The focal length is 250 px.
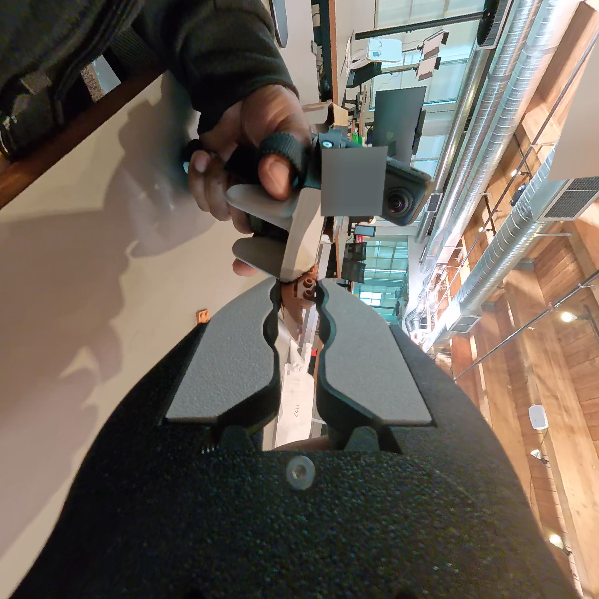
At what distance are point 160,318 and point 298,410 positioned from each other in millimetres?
478

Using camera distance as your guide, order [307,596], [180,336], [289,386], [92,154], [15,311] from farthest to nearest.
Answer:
[289,386], [180,336], [92,154], [15,311], [307,596]

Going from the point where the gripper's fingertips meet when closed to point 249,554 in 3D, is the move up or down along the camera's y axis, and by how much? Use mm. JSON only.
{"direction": "down", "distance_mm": 50}

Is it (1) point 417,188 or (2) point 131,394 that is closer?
(2) point 131,394

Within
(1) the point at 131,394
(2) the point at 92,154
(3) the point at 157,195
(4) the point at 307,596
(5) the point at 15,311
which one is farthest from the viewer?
(3) the point at 157,195

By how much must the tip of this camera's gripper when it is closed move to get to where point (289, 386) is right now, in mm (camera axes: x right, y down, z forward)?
(-23, 201, 408)

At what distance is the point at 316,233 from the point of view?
137 mm

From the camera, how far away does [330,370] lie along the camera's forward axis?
0.076 meters

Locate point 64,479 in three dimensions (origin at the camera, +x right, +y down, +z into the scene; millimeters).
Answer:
(-131, 101, 140)

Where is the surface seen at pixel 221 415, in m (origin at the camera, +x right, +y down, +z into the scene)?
(-0.020, 0.029, 0.064)

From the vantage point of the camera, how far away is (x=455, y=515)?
0.045 metres

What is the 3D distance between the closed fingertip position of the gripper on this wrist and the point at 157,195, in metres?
0.132

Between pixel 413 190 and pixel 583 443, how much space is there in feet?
13.567

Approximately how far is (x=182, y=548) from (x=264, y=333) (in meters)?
0.057

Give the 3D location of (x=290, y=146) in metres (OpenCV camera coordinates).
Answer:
(-0.005, -0.087, 0.142)

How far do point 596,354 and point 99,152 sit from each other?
13.848 feet

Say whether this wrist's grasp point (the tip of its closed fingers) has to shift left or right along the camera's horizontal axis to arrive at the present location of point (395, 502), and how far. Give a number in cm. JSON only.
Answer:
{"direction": "right", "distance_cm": 1.8}

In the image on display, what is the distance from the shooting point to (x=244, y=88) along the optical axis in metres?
0.180

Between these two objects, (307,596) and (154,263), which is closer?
(307,596)

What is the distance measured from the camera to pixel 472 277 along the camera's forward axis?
3.902 meters

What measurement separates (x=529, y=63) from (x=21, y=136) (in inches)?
210.86

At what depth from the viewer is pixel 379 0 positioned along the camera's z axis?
461.3 centimetres

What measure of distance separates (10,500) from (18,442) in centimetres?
2.6

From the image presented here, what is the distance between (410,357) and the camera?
81 millimetres

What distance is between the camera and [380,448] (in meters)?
0.064

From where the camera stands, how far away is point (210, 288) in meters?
0.261

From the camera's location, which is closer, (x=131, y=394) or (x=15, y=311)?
(x=131, y=394)
